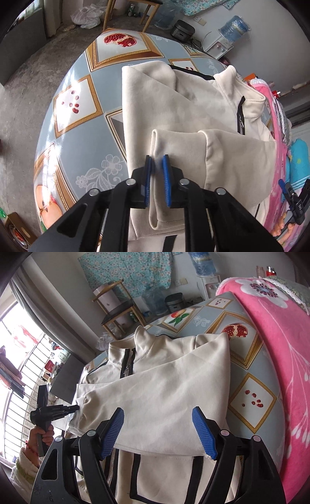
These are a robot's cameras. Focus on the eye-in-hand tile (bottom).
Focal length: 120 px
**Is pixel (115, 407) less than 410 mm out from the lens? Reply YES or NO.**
YES.

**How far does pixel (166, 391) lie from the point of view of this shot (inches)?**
Depth: 8.2 in.

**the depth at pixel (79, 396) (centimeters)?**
Looks like 36.9 cm.

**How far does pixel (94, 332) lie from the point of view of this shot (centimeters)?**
Approximately 135.3 cm.

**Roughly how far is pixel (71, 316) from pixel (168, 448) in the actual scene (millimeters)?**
My estimate is 1750 mm.

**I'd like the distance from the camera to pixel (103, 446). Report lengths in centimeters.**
About 6.6 cm from the camera.

